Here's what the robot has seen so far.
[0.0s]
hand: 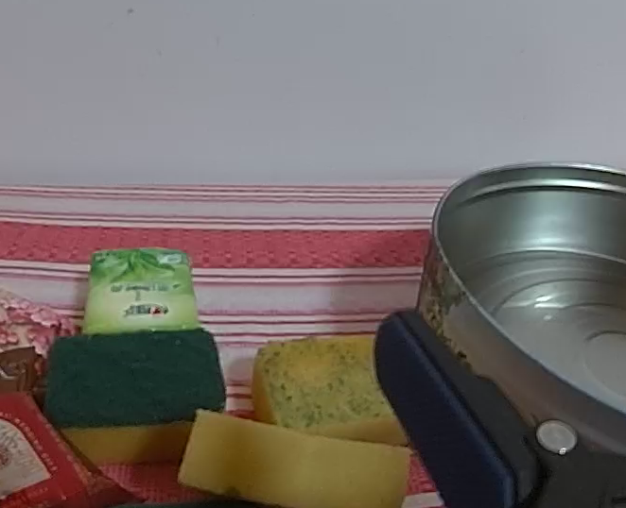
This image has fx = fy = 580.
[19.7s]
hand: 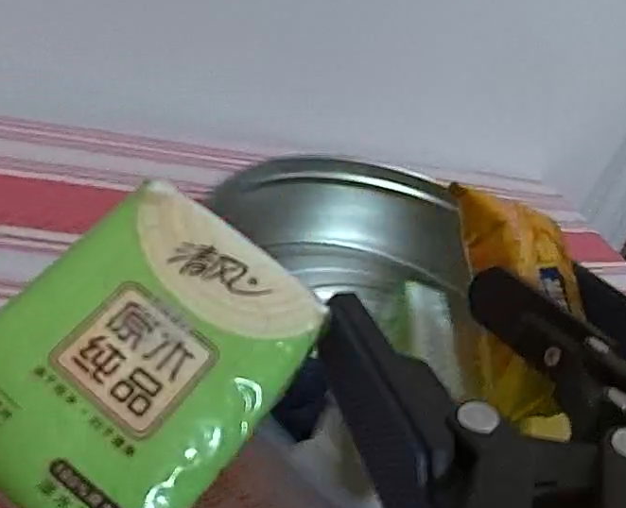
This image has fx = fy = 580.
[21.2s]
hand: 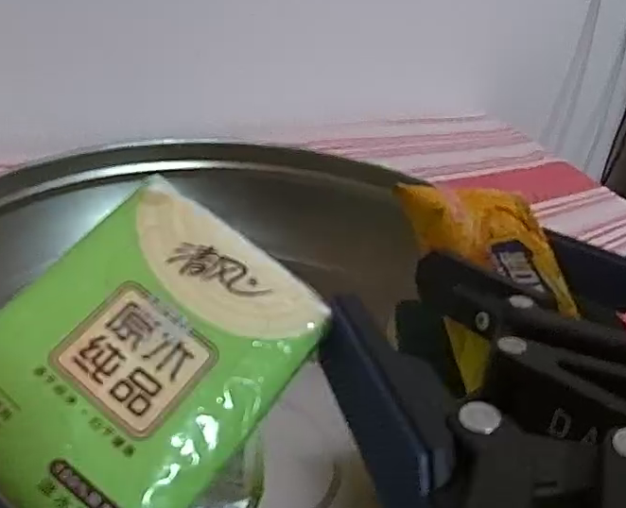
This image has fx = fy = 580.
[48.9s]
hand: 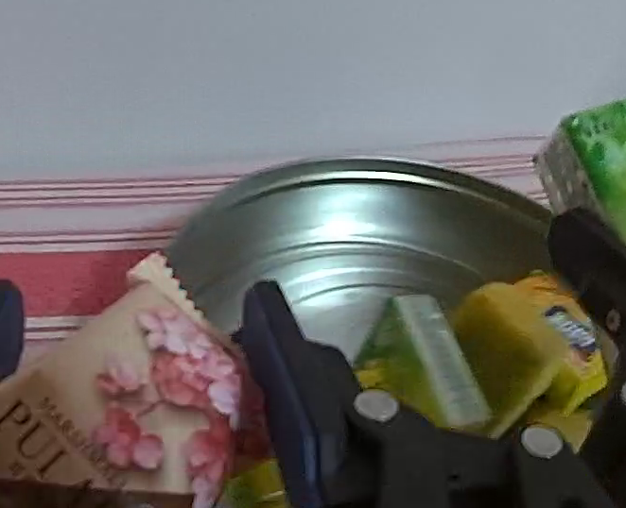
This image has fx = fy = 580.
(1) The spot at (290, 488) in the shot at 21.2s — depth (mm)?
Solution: 204 mm
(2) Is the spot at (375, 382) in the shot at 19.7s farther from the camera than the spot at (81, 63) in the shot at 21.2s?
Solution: No
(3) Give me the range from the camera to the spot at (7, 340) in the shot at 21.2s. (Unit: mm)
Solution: 87 mm
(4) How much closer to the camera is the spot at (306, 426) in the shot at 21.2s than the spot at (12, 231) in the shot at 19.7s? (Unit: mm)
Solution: 56 mm
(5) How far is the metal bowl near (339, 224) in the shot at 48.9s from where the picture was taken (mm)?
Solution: 350 mm
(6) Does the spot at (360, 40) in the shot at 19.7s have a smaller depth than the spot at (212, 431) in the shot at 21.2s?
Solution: No
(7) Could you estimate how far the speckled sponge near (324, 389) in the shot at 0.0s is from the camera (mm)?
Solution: 233 mm
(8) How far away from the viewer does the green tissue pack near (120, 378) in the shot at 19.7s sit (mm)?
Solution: 90 mm
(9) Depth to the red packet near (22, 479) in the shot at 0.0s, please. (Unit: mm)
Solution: 160 mm
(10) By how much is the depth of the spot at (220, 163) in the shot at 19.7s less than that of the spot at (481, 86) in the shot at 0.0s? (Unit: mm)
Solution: 66 mm
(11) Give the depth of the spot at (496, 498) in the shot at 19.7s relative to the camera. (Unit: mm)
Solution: 75 mm
